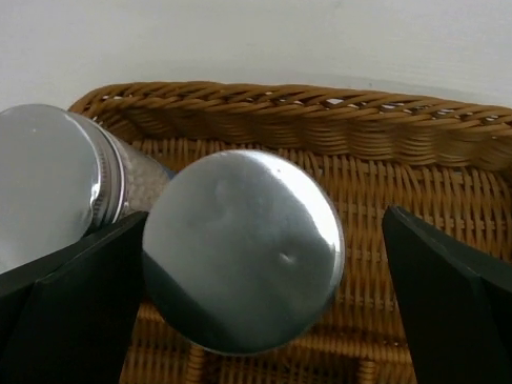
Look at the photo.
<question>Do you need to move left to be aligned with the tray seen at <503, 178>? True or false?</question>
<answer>false</answer>
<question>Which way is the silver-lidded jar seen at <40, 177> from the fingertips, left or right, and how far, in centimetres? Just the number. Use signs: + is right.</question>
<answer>-7.0</answer>
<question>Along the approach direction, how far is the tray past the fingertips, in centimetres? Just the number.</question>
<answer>7.2</answer>
